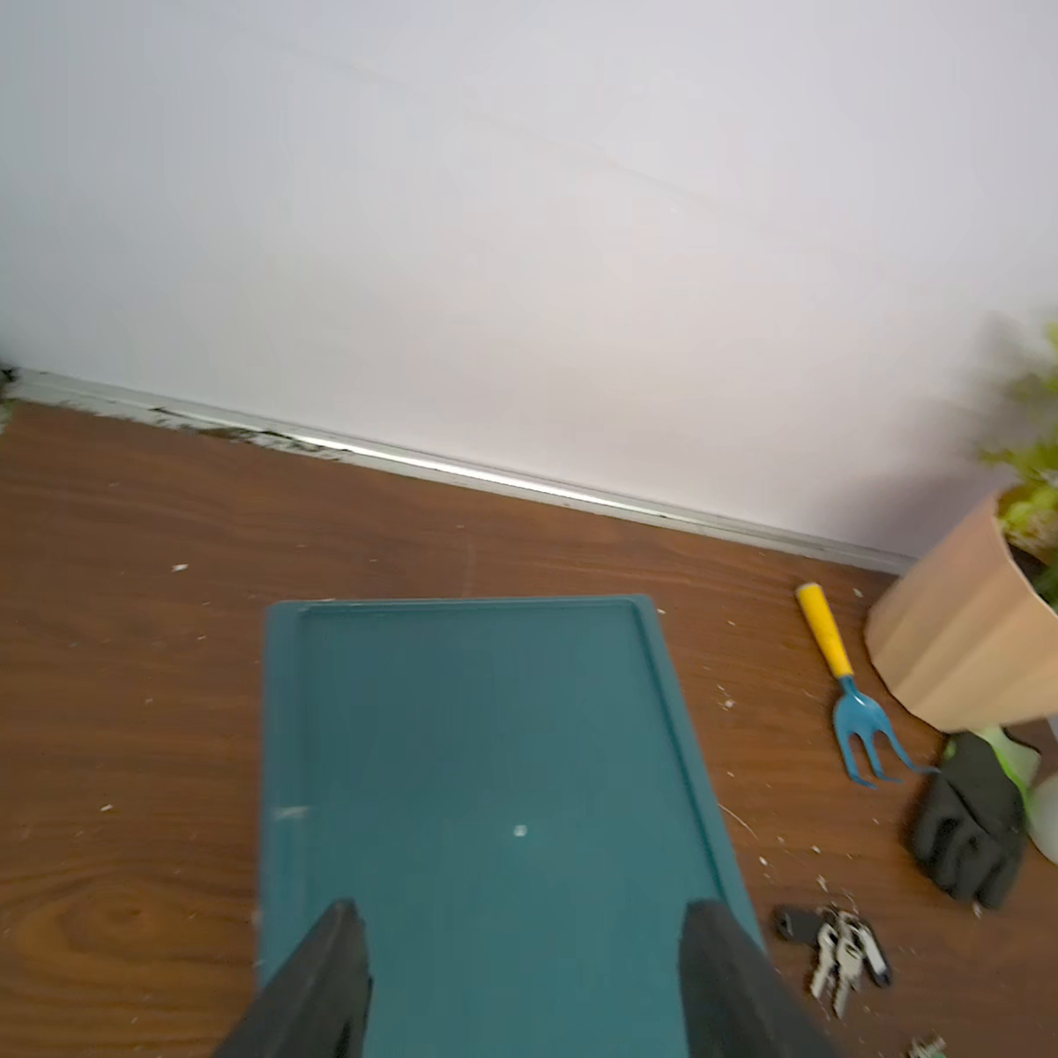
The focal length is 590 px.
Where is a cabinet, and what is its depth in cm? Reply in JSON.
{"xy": [478, 732], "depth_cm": 24.7}
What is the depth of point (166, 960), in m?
0.356
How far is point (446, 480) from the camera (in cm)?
60.7
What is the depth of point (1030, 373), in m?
0.528
